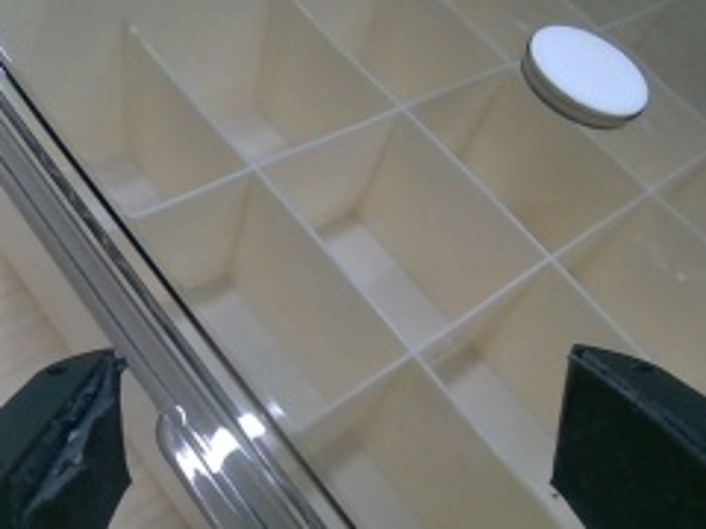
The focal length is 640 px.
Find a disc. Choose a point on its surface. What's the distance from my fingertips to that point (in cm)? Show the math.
Where the fingertips would meet: at (337, 383), depth ≈ 11.2 cm
Disc: at (586, 72), depth ≈ 16.6 cm
Ahead = object depth − fingertip depth = 16.6 − 11.2 = 5.4 cm
Right of the fingertips ≈ 7.1 cm
Down from the fingertips ≈ -7.8 cm
Total distance = √(ahead² + right² + down²) = √(5.4² + 7.1² + (-7.8)²) = 11.8 cm
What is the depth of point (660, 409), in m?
0.08
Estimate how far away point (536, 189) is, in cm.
22.5
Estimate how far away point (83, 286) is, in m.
0.10
